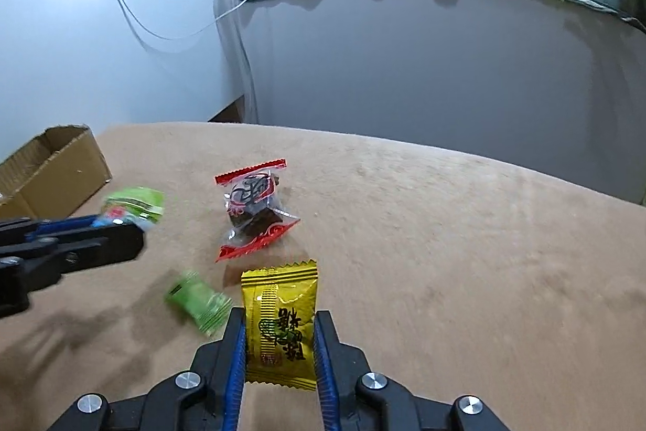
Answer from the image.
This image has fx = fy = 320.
Without touching the camera, which way should the cardboard box at (48, 179) be moved sideways so that it's centred horizontally in the frame?
right
i want the yellow packet at (278, 297) where the green packet at (208, 307) is. how far left/right, up/down and forward/back in camera terms? Measure in m.
left: 0.040, then down: 0.019, then forward: 0.068
For the cardboard box at (48, 179), the stationary target, which direction must the red strip at (223, 179) be moved horizontally in the image?
left
